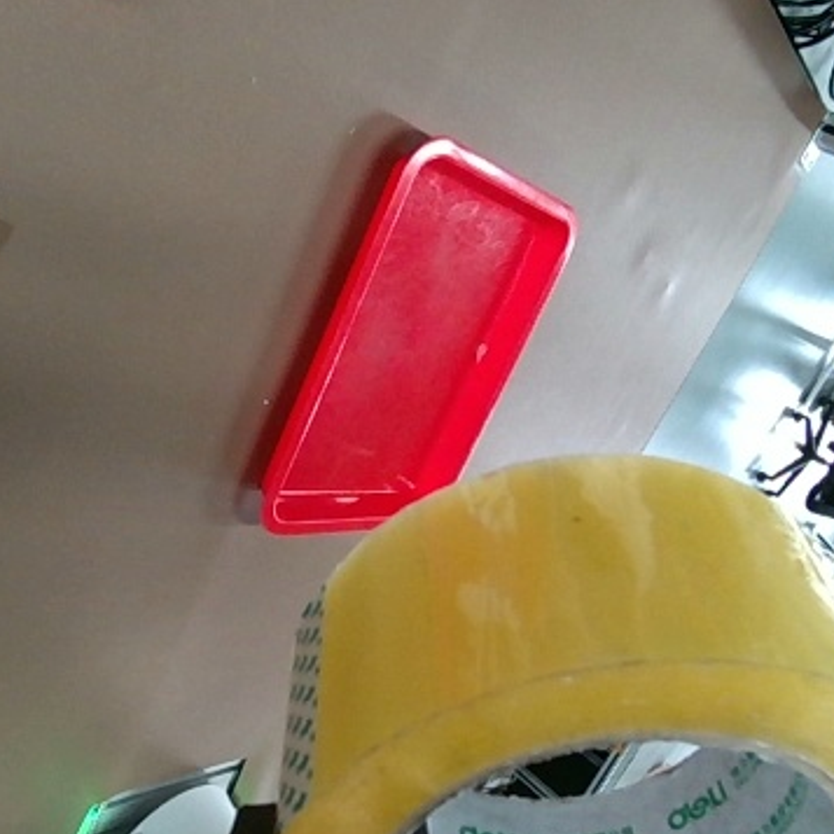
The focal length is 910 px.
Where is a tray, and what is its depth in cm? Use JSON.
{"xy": [463, 253], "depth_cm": 78.8}
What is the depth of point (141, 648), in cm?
76.9
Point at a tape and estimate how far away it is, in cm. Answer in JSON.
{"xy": [566, 603], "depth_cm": 12.7}
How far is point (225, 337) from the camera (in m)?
0.65
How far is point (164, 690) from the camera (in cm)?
82.4
